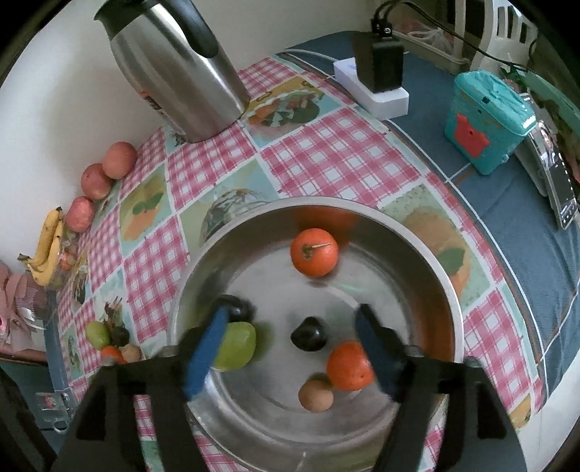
Which object has the greater depth, the spot at [315, 369] or the spot at [178, 214]?

spot at [178, 214]

Which sits closer to the camera, the spot at [301, 367] or the spot at [132, 167], in this frame?

spot at [301, 367]

Give me the direct distance from the spot at [315, 369] to the spot at [384, 81]. (Unit: m) Roughly is fine. Digits only.

0.28

how far apart the spot at [132, 167] and the spot at [378, 220]
(Unit: m) Roughly is fine. Digits only.

0.42

Find the depth of the spot at [345, 202]. (Unit: m) Roughly is fine. Digits only.

0.15

Camera-to-spot at [378, 220] range (m)? Roughly is fine. Digits only.

0.14

